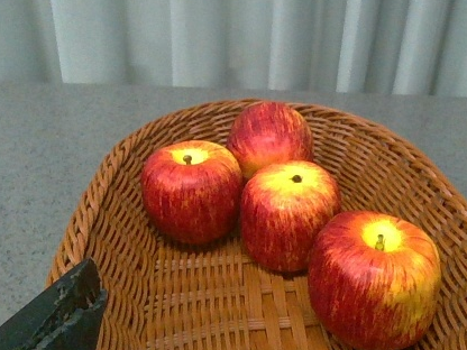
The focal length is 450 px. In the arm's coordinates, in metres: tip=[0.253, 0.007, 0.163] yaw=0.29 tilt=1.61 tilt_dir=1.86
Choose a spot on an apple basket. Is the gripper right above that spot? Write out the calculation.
Apple basket: pixel (214, 344)
Spot straight below the gripper: below the image
Offset right in the image ≈ -0.019 m
Offset up in the image ≈ 0.095 m
Image right, in the arm's axes = (cos(yaw), sin(yaw)) = (cos(0.29), sin(0.29)) = (0.958, 0.286)
Image up, in the arm's axes = (-sin(yaw), cos(yaw)) = (-0.286, 0.958)
Move = offset right * image right + offset up * image up = -0.019 * (0.958, 0.286) + 0.095 * (-0.286, 0.958) = (-0.045, 0.086) m
Goal = tip + move = (0.253, 0.007) + (-0.045, 0.086) = (0.208, 0.093) m
Length of the move = sqrt((-0.045)^2 + 0.086^2) = 0.097 m
Lined up (within 0.02 m)? 0.097 >= 0.02, so no
